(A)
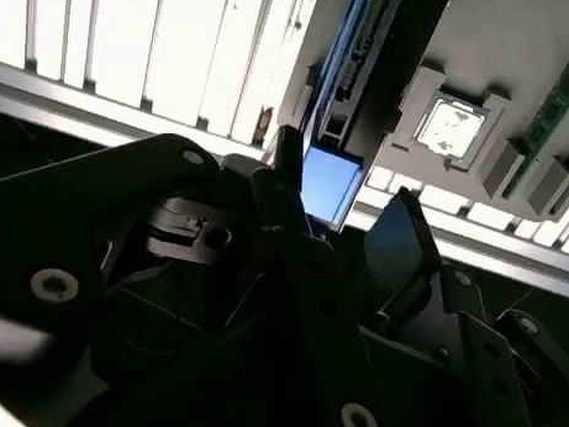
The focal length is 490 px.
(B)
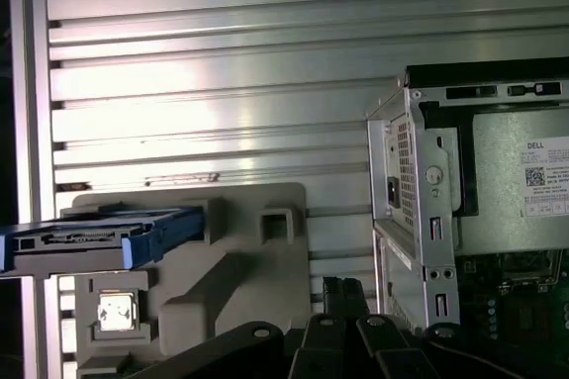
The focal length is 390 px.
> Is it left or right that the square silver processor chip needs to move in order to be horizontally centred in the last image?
right
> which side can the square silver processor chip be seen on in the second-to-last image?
right
